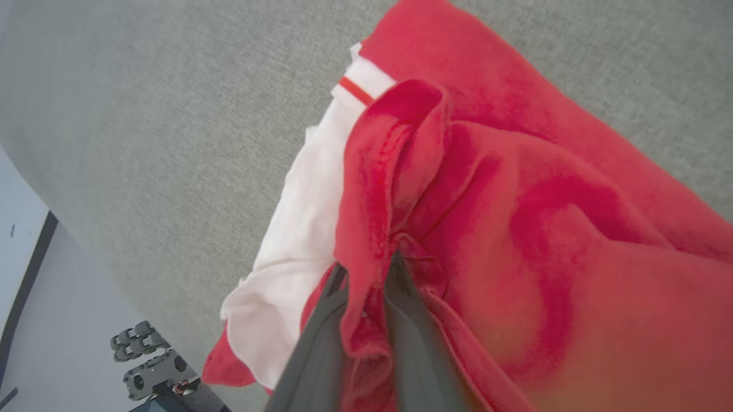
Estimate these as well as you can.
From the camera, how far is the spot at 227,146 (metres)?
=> 0.152m
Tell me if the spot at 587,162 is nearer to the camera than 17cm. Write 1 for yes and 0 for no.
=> 1
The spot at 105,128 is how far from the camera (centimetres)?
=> 19.3cm
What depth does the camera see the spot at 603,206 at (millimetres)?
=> 97mm
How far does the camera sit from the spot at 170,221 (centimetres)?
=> 17.0cm
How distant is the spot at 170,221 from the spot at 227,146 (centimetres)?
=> 6.3cm
